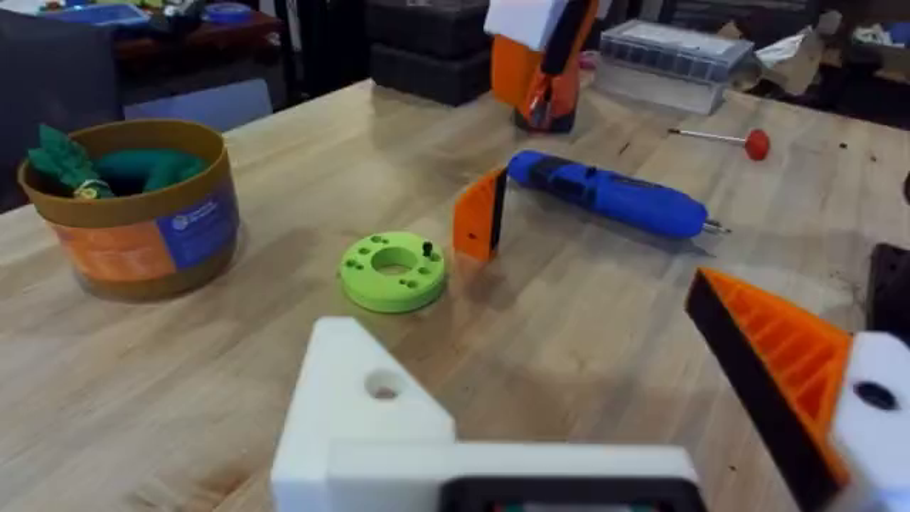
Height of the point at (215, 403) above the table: 0 millimetres.
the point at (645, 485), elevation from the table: 206 millimetres.
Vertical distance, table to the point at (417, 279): 21 millimetres.
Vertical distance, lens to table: 286 millimetres.
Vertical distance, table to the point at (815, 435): 194 millimetres.
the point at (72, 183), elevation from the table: 88 millimetres.
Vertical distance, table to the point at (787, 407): 192 millimetres.
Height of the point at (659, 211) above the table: 32 millimetres.
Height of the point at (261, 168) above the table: 0 millimetres.
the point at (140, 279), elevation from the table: 27 millimetres.
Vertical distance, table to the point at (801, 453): 188 millimetres.
